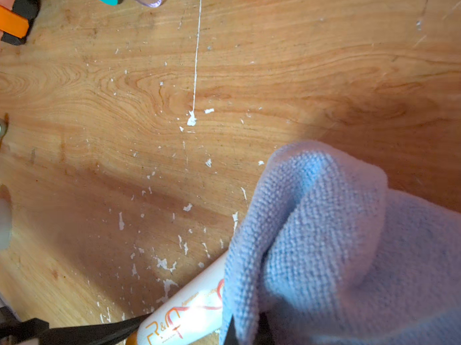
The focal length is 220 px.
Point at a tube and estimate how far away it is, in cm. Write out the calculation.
Location: (188, 316)
Opposite edges: (170, 298), (202, 336)
Size in pixels = sqrt((202 - 170)^2 + (336 - 298)^2) = 50 px
Physical size: about 3.7 cm
Distance = focal length * physical size / size in pixels = 220 * 3.7 / 50 = 16.3 cm
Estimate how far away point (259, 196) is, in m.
0.088
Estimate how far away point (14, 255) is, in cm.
39.8
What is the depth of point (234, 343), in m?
0.073
